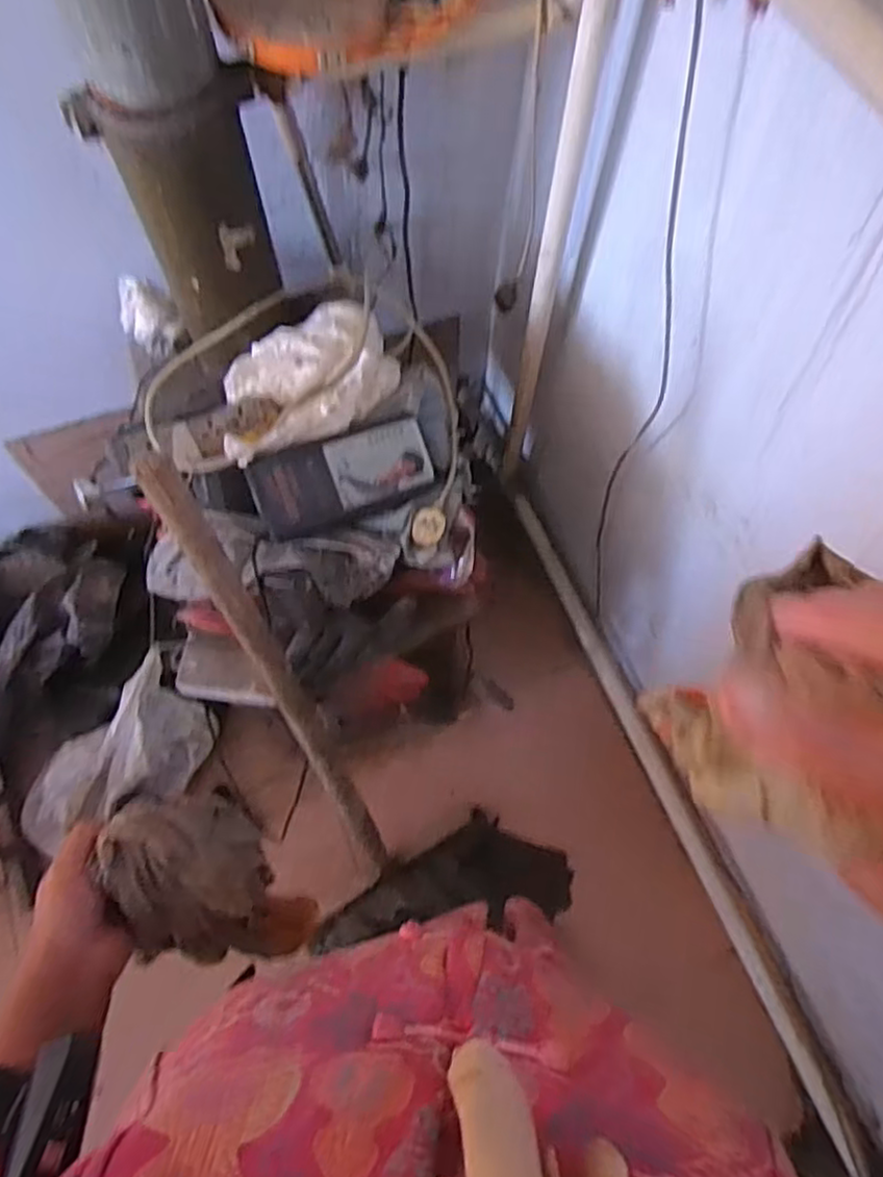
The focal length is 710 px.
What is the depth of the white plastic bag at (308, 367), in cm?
89.0
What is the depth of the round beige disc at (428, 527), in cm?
86.2
